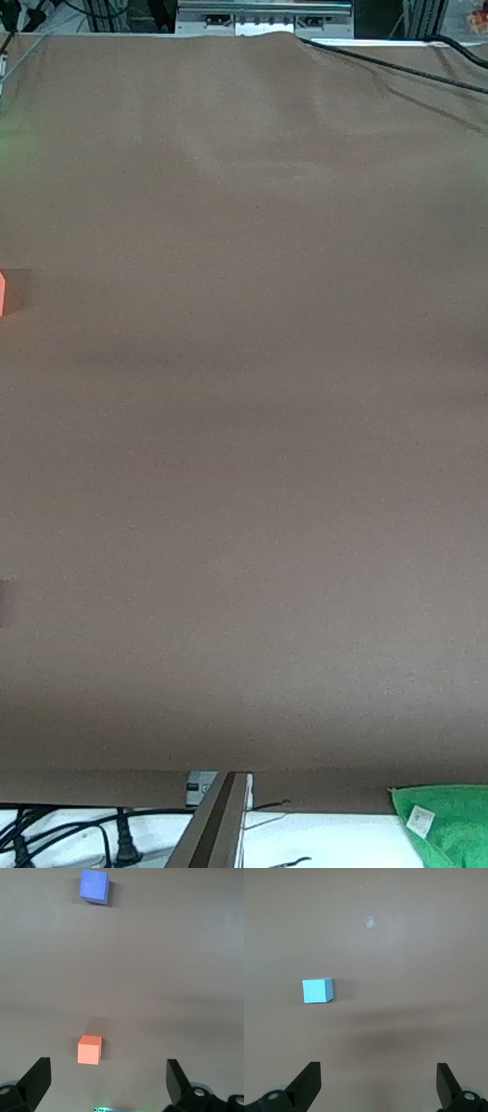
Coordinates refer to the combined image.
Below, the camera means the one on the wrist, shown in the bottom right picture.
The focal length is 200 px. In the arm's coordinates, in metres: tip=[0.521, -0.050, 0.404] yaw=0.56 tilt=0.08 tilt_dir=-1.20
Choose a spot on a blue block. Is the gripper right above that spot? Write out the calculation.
Blue block: pixel (318, 991)
Spot straight below the gripper: (390, 989)
Gap right in the picture ≈ -0.188 m
Gap up in the picture ≈ 0.009 m
Picture right, in the arm's axes = (cos(yaw), sin(yaw)) = (cos(0.56), sin(0.56)) = (0.847, 0.531)
Picture up, in the arm's axes = (-sin(yaw), cos(yaw)) = (-0.531, 0.847)
Move = gap right × picture right + gap up × picture up = -0.188 × (0.847, 0.531) + 0.009 × (-0.531, 0.847) = (-0.164, -0.092) m
New position = tip + move = (0.521, -0.050) + (-0.164, -0.092) = (0.357, -0.142) m
Distance to move = √((-0.164)² + (-0.092)²) = 0.188 m
Lined up (within 0.02 m)? 0.188 ≥ 0.02, so no
